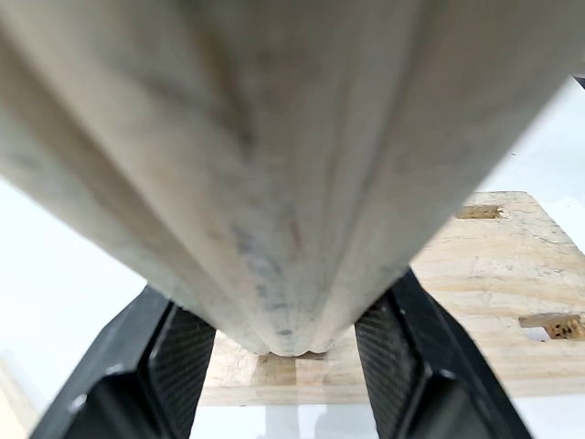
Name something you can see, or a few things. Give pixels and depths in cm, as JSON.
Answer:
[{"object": "leg", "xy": [274, 165], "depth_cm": 3.9}]

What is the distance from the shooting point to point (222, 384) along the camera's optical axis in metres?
0.109

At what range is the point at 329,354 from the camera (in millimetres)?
115

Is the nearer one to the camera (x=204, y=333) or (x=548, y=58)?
(x=548, y=58)

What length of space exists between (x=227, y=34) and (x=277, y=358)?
11.1 centimetres

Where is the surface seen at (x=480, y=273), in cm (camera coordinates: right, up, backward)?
(9.0, -1.9, -13.3)

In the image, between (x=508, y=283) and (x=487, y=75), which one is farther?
(x=508, y=283)

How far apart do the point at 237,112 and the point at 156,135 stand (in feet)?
0.036

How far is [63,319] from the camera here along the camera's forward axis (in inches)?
5.83

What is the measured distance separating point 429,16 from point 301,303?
5.3 cm

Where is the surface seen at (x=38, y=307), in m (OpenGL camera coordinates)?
(-0.140, -0.041, -0.152)

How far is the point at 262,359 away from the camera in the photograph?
0.114 meters

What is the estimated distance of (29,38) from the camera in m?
0.031

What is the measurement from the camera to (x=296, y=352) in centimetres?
10.2

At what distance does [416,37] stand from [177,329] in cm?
6.8

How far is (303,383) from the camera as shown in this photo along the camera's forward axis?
0.362ft

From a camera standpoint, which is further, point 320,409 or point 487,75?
point 320,409

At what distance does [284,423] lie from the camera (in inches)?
4.16
